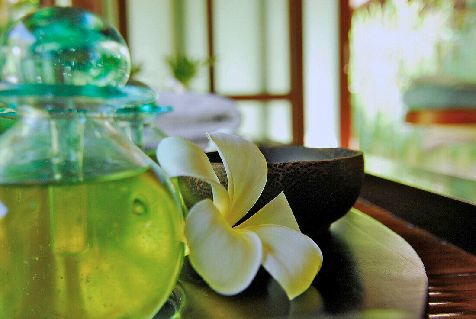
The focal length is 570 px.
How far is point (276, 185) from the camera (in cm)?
30.5
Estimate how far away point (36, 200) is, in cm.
22.7
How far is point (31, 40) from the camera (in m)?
0.22
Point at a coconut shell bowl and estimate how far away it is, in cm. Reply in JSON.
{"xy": [299, 183], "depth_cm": 30.4}
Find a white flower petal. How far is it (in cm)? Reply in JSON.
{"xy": [221, 250], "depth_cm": 23.1}
